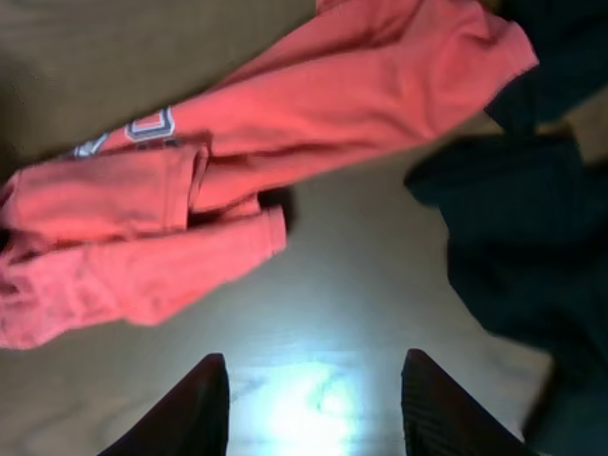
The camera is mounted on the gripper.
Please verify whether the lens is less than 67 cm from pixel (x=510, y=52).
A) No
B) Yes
B) Yes
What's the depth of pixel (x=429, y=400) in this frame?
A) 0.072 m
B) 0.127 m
A) 0.072 m
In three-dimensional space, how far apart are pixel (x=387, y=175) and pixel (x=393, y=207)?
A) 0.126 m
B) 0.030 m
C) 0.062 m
B) 0.030 m
